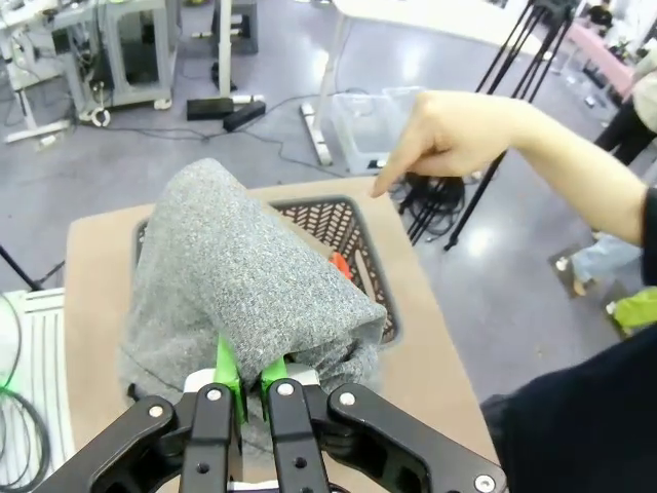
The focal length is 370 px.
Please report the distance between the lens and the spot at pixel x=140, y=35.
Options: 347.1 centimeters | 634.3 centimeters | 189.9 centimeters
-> 189.9 centimeters
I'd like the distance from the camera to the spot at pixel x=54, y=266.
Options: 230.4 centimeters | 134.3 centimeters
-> 134.3 centimeters
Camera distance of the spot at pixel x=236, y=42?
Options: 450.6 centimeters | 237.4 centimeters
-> 237.4 centimeters
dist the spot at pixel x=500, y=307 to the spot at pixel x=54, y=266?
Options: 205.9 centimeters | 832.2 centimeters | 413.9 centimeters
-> 205.9 centimeters
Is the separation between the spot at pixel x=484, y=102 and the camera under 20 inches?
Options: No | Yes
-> Yes
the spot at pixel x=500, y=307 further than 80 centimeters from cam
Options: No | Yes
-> Yes
